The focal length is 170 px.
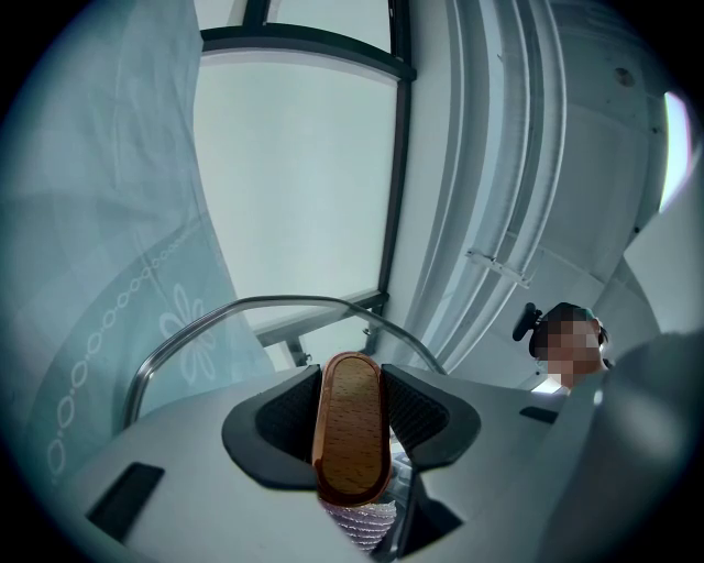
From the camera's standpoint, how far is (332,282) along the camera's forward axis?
1185mm

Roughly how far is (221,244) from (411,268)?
1179mm

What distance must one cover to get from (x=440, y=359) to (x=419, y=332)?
326mm

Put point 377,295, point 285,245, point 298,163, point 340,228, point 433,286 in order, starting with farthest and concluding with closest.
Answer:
point 377,295 → point 433,286 → point 340,228 → point 285,245 → point 298,163

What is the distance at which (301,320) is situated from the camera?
116.0 cm

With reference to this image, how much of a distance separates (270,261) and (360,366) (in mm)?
923

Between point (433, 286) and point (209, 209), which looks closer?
point (209, 209)

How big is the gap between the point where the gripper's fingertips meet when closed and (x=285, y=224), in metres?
0.88

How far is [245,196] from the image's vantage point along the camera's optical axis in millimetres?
649

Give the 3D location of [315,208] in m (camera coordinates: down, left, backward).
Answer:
(-0.422, 0.200, -0.859)

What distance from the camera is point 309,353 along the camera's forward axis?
1.38 m

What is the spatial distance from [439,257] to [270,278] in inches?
45.70

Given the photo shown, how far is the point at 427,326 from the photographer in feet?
4.74

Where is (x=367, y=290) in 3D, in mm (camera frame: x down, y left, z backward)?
(57, -146, -1433)

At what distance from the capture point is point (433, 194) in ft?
2.71

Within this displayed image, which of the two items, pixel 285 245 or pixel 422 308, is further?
pixel 422 308

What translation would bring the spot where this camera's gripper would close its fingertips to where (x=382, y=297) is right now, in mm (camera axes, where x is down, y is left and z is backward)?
(64, -267, -1339)

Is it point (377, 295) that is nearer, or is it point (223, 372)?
point (223, 372)

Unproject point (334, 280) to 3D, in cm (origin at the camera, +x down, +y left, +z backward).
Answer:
(-2.4, 11.8, -119.2)

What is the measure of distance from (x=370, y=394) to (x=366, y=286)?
52.14 inches

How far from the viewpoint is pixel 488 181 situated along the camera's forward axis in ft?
2.27

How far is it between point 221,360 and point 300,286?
2.655 ft

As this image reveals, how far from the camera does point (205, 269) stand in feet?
1.02

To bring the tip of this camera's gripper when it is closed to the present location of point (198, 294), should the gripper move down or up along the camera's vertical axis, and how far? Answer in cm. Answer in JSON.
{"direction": "up", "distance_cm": 3.4}

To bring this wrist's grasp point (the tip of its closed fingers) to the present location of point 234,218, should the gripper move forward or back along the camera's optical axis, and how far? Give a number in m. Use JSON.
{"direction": "forward", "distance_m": 0.561}

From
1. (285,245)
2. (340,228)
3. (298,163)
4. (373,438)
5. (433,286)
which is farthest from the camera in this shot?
(433,286)

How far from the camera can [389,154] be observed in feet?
2.94
